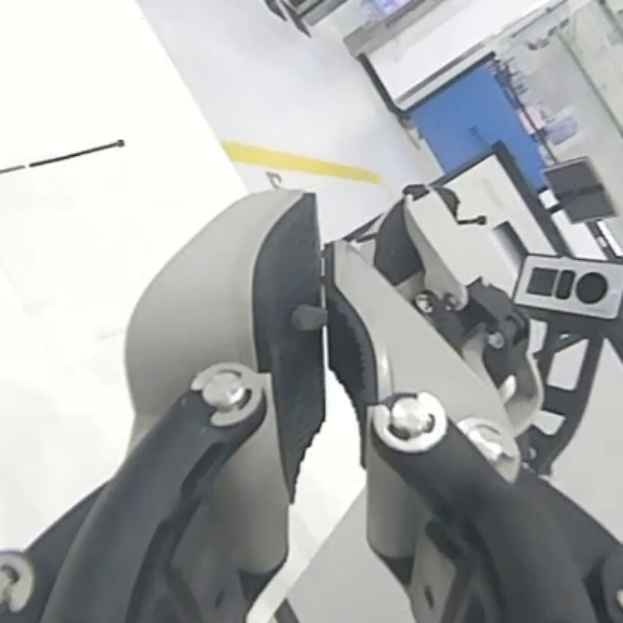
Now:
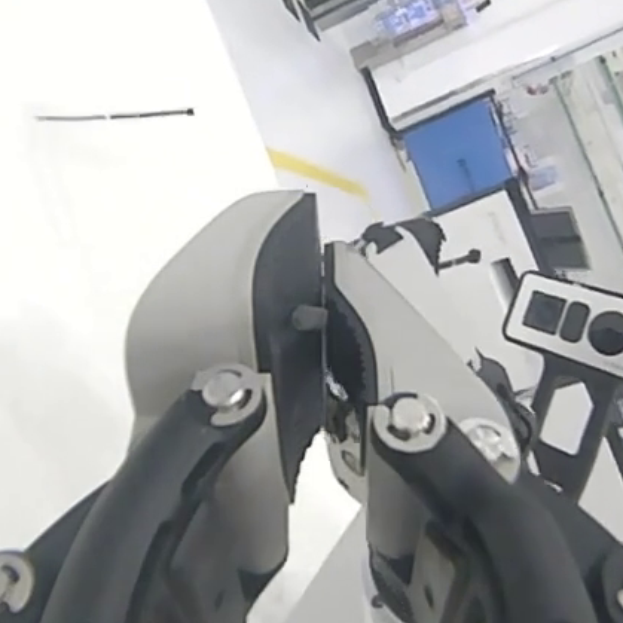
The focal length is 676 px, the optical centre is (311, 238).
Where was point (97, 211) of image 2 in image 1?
[40, 256]
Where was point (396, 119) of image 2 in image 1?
[400, 99]
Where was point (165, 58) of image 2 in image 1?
[106, 94]
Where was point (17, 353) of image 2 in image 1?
out of view
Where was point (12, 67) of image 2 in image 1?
out of view
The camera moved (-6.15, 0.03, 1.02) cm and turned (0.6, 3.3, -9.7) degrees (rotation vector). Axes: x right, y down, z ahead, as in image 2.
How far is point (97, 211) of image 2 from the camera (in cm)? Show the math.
In image 1: (40, 256)
Lens distortion: small
Corrected for the turn = (40, 256) rotated by (-0.6, -3.3, 9.7) degrees = (-6, 213)
Shift in x = -6 - 97 = -103 px
Pixels from centre = -6 - 311 = -317 px
Depth = (focal length × move right - pixels from centre × move ahead) / shift = (676 × (-6.15) - (-317) × 1.02) / (-103) = (-4157.4 - (-323.34)) / (-103) = -3834.06 / (-103) = 37.2 cm
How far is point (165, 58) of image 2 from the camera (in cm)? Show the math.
In image 1: (106, 94)
Lens distortion: small
Corrected for the turn = (106, 94) rotated by (-0.6, -3.3, 9.7) degrees = (91, 63)
Shift in x = 91 - 165 = -74 px
Pixels from centre = 91 - 311 = -220 px
Depth = (focal length × move right - pixels from centre × move ahead) / shift = (676 × (-6.15) - (-220) × 1.02) / (-74) = (-4157.4 - (-224.4)) / (-74) = -3933 / (-74) = 53.1 cm
